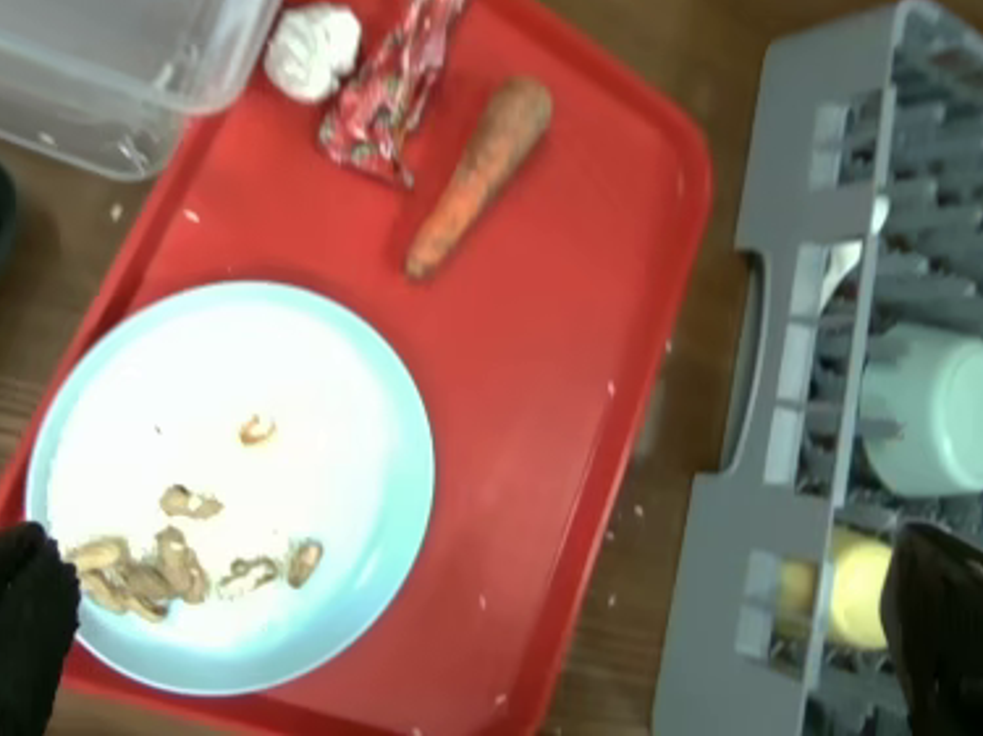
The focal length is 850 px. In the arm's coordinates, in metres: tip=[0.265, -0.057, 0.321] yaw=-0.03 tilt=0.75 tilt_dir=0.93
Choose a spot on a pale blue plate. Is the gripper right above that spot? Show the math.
Pale blue plate: at (294, 333)
Spot straight below the gripper: (134, 426)
Error right in the image ≈ 0.071 m
Error up in the image ≈ 0.043 m
Image right, in the arm's axes = (cos(yaw), sin(yaw)) = (cos(-0.03), sin(-0.03)) = (1.000, -0.030)
Image up, in the arm's axes = (-sin(yaw), cos(yaw)) = (0.030, 1.000)
Move = error right × image right + error up × image up = 0.071 × (1.000, -0.030) + 0.043 × (0.030, 1.000) = (0.072, 0.041) m
Target = tip + move = (0.265, -0.057) + (0.072, 0.041) = (0.337, -0.016) m
Length of the move = √(0.072² + 0.041²) = 0.083 m
Lined up (within 0.02 m)? 0.083 ≥ 0.02, so no
